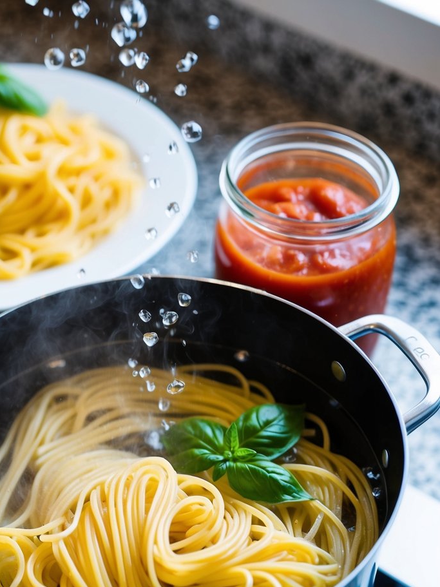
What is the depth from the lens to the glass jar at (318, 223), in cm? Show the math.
Opposite edges: (334, 126), (334, 326)
Real size across the line of sight ≈ 9.8 cm
Size in the image = 326 - 126 = 200 px
Focal length ≈ 1570 px
Distance from the camera = focal length * real size / size in the image = 1570 * 9.8 / 200 = 76.9 cm
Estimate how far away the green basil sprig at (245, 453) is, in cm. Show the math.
Opposite edges: (161, 439), (300, 438)
Real size across the line of sight ≈ 6.3 cm
Size in the image = sqrt((300 - 161)^2 + (439 - 438)^2) = 139 px
Distance from the camera = focal length * real size / size in the image = 1570 * 6.3 / 139 = 71.2 cm
